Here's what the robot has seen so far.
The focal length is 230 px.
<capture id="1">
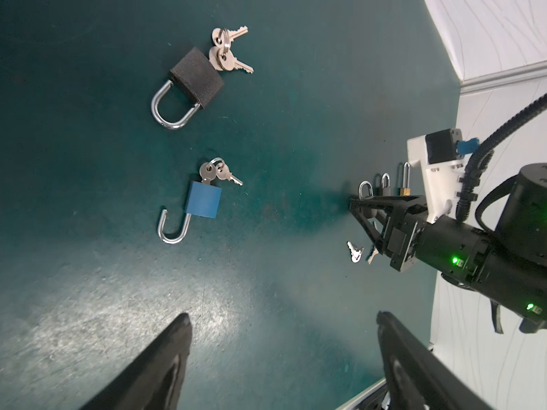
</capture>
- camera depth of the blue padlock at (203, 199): 7 inches
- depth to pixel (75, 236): 6 inches
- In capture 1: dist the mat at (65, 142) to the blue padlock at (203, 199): 3 inches
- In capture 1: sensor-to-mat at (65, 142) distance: 6 inches
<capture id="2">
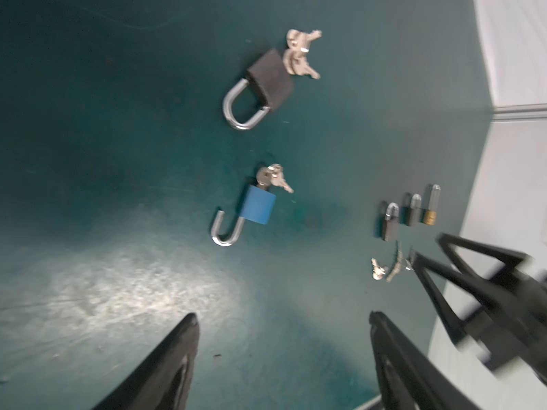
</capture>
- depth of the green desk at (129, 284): 6 inches
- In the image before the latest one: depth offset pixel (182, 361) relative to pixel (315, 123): -7 inches
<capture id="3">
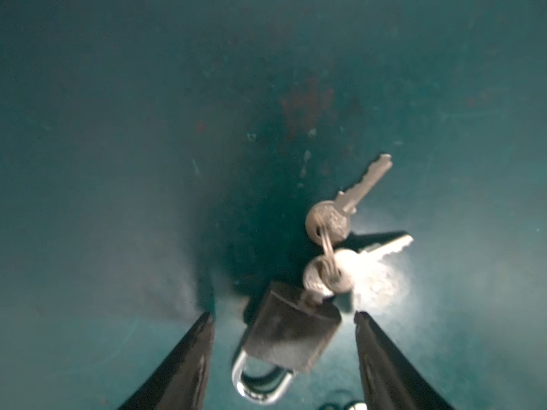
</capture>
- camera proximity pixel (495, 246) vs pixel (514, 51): pixel (514, 51)
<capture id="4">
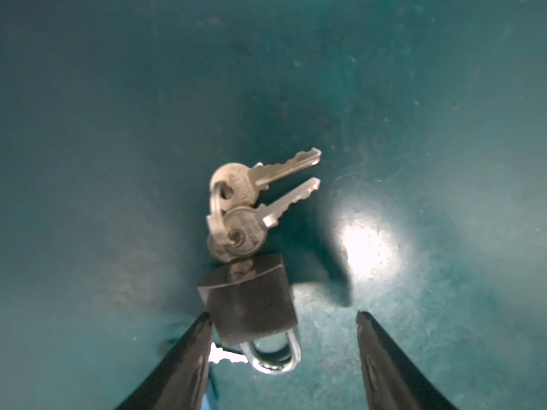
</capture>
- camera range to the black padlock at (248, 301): 3 inches
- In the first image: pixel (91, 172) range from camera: 6 inches
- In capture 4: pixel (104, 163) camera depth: 3 inches
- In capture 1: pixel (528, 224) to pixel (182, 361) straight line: 10 inches
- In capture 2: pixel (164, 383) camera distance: 3 inches
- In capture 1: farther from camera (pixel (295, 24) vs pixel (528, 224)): pixel (295, 24)
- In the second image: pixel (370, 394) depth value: 17 inches
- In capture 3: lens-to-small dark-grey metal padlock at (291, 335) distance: 4 inches
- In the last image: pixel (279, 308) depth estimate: 3 inches
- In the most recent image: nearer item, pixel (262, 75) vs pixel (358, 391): pixel (262, 75)
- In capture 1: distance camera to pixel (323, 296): 12 inches
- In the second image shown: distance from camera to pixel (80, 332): 5 inches
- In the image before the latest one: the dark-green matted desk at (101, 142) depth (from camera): 3 inches
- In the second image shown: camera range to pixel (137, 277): 6 inches
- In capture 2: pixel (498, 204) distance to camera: 24 inches
